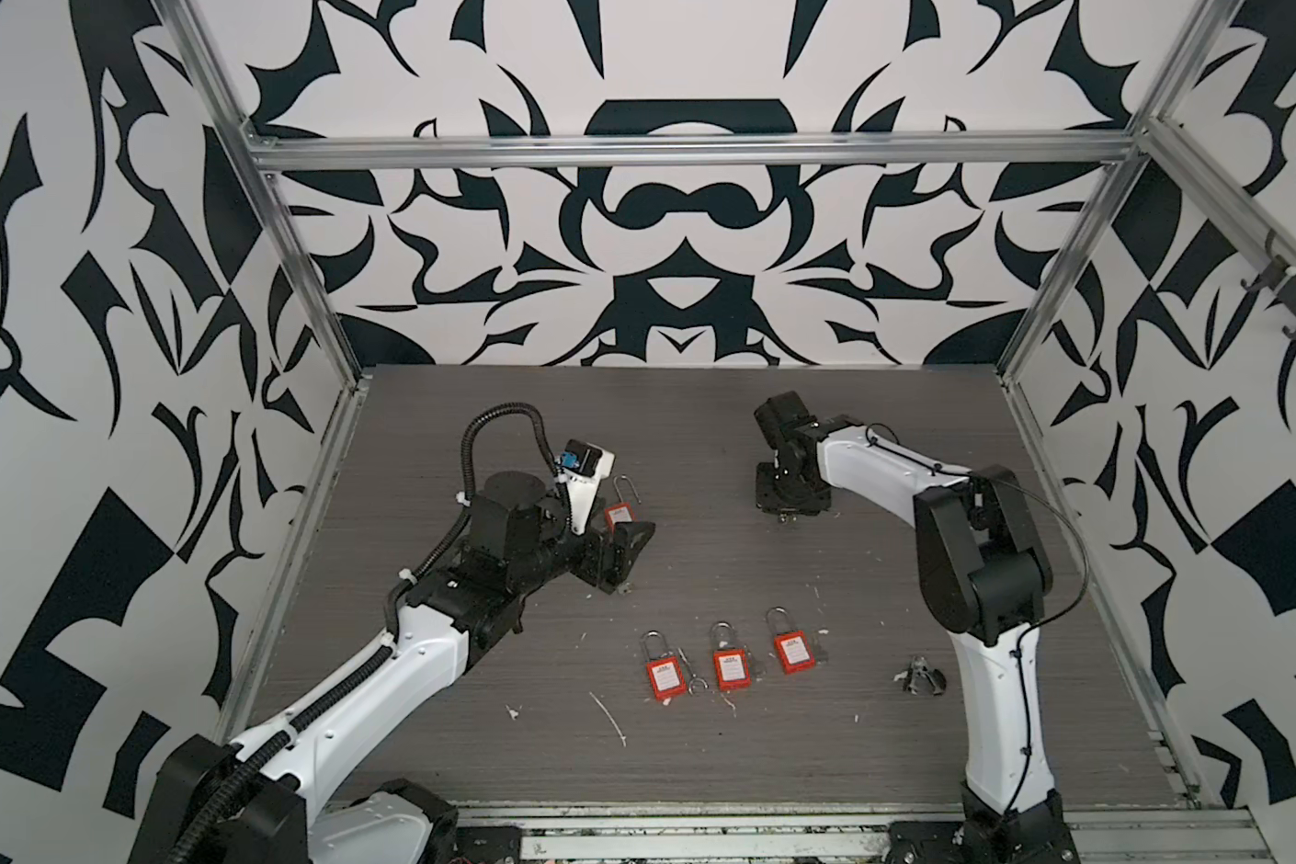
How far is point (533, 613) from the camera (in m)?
0.747
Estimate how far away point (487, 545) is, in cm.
62.9
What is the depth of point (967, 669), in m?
0.635
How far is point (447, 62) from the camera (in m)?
0.887
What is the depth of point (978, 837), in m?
0.669
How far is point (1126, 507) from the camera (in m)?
0.982
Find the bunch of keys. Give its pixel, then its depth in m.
(937, 680), 0.868 m
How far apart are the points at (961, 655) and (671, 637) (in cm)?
39.3
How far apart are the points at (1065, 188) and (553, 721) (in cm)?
103.1
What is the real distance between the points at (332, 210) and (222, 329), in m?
0.253
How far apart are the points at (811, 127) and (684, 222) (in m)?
0.224
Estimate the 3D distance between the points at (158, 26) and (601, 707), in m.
0.968
